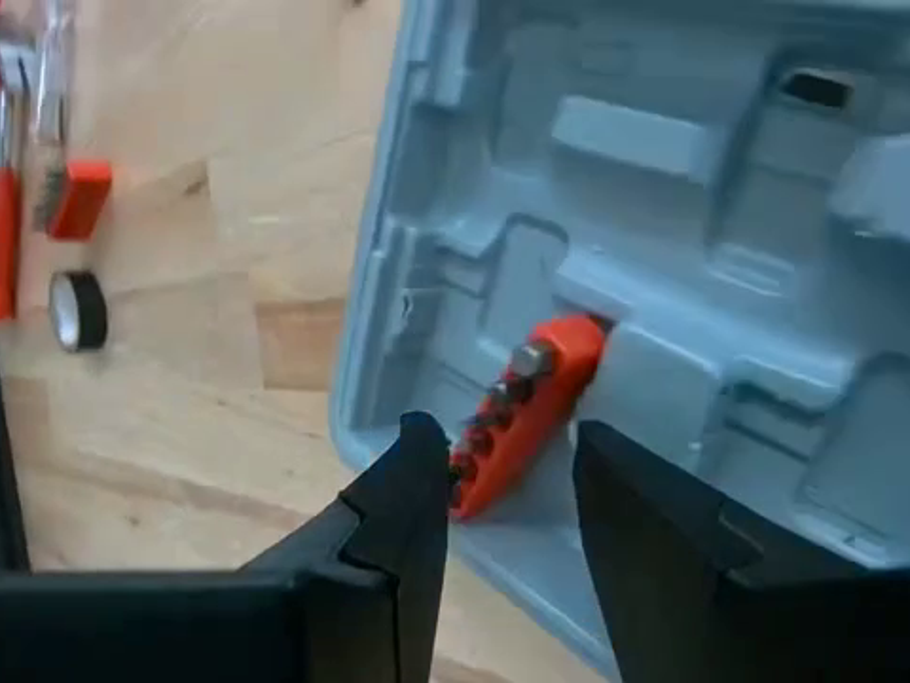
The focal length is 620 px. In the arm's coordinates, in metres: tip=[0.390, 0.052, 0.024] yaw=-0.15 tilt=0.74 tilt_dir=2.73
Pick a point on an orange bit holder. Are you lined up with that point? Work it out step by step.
Orange bit holder: at (518, 408)
Going straight down, the gripper lands at: (610, 407)
Offset right in the picture ≈ -0.011 m
Offset up in the picture ≈ 0.002 m
Picture right, in the arm's axes = (cos(yaw), sin(yaw)) = (cos(-0.15), sin(-0.15)) = (0.989, -0.149)
Picture up, in the arm's axes = (-sin(yaw), cos(yaw)) = (0.149, 0.989)
Move = offset right × picture right + offset up × picture up = -0.011 × (0.989, -0.149) + 0.002 × (0.149, 0.989) = (-0.011, 0.004) m
New position = tip + move = (0.390, 0.052) + (-0.011, 0.004) = (0.379, 0.056) m
Length of the move = √((-0.011)² + 0.004²) = 0.012 m
Lined up (within 0.02 m)? 0.012 < 0.02, so yes
